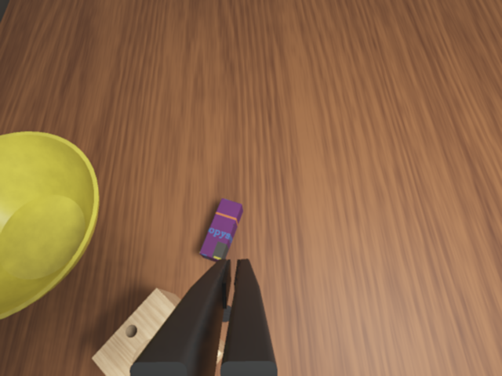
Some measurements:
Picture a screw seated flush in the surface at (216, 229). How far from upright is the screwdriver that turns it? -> Around 0°
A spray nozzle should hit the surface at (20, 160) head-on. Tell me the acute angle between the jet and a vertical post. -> Around 56°
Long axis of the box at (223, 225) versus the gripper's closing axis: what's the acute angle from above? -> Around 70°
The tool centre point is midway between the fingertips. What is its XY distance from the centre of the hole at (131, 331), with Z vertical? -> Around 11.8 centimetres
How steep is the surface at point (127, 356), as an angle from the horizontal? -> Around 0°
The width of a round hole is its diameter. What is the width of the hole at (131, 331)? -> Around 1.2 centimetres
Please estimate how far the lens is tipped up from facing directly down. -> Around 24°
